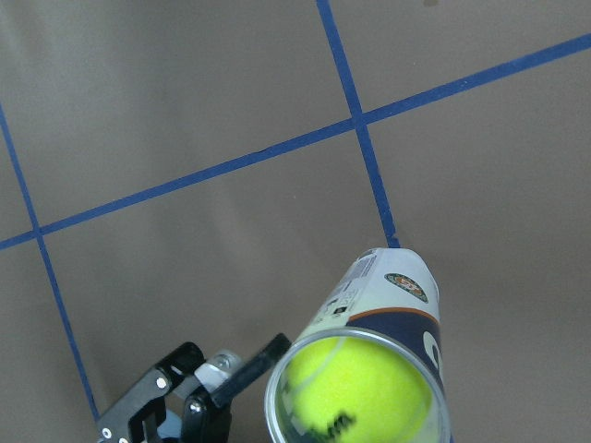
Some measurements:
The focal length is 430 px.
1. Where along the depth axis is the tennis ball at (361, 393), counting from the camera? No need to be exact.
Maybe 17 cm.
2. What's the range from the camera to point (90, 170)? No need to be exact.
47 cm.
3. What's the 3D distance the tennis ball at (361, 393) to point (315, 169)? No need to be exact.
About 25 cm apart.
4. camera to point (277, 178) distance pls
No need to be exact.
Depth: 40 cm.
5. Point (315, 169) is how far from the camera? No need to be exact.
Around 38 cm.
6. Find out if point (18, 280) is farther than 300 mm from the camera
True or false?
True.
